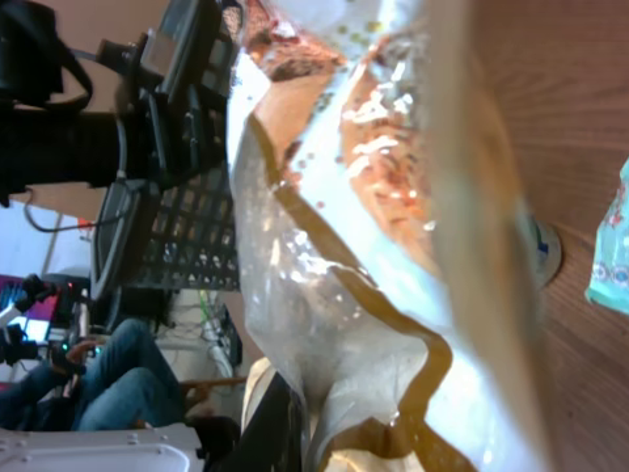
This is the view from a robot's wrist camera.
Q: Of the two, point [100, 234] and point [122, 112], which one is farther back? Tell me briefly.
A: Ranking point [100, 234] and point [122, 112] by depth, the farther comes out as point [100, 234].
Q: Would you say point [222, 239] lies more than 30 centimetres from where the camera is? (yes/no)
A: yes
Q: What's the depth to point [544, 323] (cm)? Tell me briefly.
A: Point [544, 323] is at a depth of 33.9 centimetres.
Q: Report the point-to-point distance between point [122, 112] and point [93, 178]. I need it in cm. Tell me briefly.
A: The 3D distance between point [122, 112] and point [93, 178] comes to 6.3 centimetres.
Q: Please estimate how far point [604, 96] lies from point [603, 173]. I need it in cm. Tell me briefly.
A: Going straight from point [604, 96] to point [603, 173] covers 6.9 centimetres.
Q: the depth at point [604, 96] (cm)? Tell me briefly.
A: The distance between the lens and point [604, 96] is 34.5 centimetres.
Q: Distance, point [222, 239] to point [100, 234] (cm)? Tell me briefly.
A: A string stretched from point [222, 239] to point [100, 234] would measure 15.4 centimetres.
